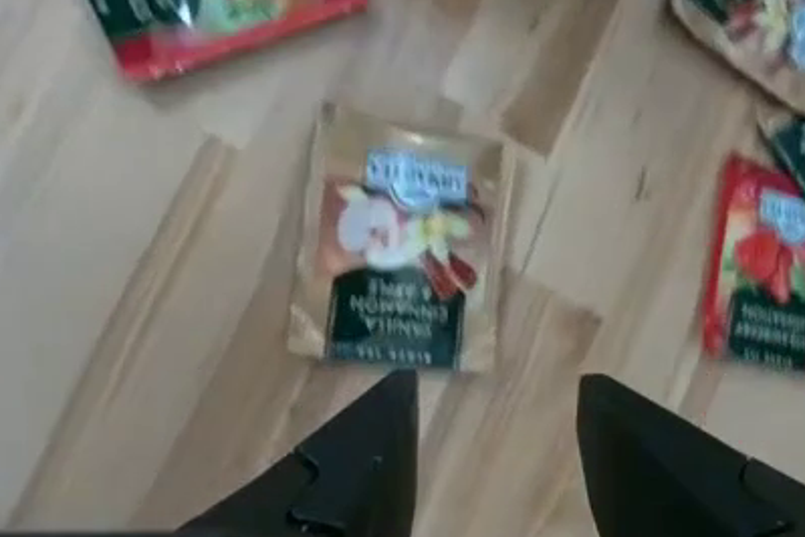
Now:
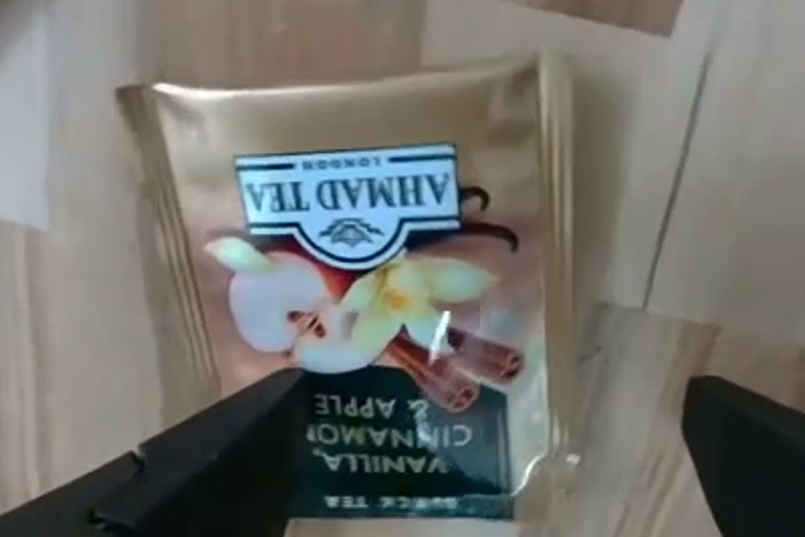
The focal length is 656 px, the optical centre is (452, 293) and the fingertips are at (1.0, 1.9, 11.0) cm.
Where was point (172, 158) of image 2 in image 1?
[336, 140]
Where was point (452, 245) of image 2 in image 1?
[459, 210]
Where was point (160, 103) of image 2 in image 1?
[341, 115]
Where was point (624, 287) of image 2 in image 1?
[519, 258]
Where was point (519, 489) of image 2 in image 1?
[463, 355]
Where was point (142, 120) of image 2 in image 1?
[331, 119]
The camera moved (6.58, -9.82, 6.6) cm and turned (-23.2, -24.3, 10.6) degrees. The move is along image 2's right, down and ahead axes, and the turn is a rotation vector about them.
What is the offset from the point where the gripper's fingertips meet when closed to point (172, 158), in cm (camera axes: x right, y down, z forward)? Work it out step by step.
Same point in image 1: (336, 140)
Lens distortion: small
Without the rotation = (336, 140) rotated by (23.2, 24.3, -10.6) degrees = (565, -191)
Parallax in x = 565 - 172 = 393 px
Pixels from centre = 565 - 452 = 113 px
Depth = (focal length · move right - pixels from centre · move ahead) / parallax = (656 · 6.58 - 113 · 6.6) / 393 = (4316.48 - 745.8) / 393 = 3570.68 / 393 = 9.1 cm
Right of the camera = (x - centre x) · depth / focal length = (172 - 452) · 9.1 / 656 = -3.9 cm
Down from the camera = (y - centre y) · depth / focal length = (158 - 293) · 9.1 / 656 = -1.9 cm
Offset = (right, down, depth) - fingertips = (-3.9, -1.9, 9.1) - (1.0, 1.9, 11.0) = (-4.9, -3.8, -1.9) cm
If I closed now, would that point be between the fingertips? no
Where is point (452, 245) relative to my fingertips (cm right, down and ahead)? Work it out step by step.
Same point in image 1: (459, 210)
Lens distortion: small
Without the rotation = (459, 210) rotated by (23.2, 24.3, -10.6) degrees = (735, -152)
Parallax in y = -152 - 245 = -397 px
Pixels from centre = -152 - 293 = -445 px
Depth = (focal length · move down - pixels from centre · move ahead) / parallax = (656 · (-9.82) - (-445) · 6.6) / (-397) = (-6441.92 - (-2937)) / (-397) = -3504.92 / (-397) = 8.8 cm
Right of the camera = (x - centre x) · depth / focal length = (452 - 452) · 8.8 / 656 = 0.0 cm
Down from the camera = (y - centre y) · depth / focal length = (245 - 293) · 8.8 / 656 = -0.6 cm
Offset = (right, down, depth) - fingertips = (0.0, -0.6, 8.8) - (1.0, 1.9, 11.0) = (-1.0, -2.5, -2.2) cm
If I closed now, would that point be between the fingertips? no
